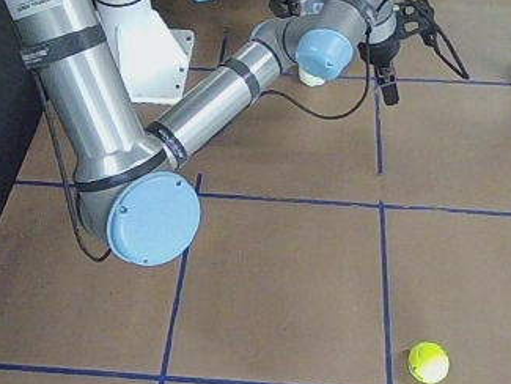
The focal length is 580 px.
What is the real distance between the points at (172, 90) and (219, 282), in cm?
55.0
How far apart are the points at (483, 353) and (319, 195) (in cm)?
45.0
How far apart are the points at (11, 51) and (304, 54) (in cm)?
88.2
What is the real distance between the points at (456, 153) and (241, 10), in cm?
73.3
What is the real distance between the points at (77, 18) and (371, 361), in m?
0.739
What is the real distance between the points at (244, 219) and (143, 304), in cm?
27.0
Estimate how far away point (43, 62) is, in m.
0.626
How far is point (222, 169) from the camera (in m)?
1.298
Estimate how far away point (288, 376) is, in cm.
102.2
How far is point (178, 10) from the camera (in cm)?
162.0
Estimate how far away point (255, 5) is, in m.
1.635
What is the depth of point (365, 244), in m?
1.182
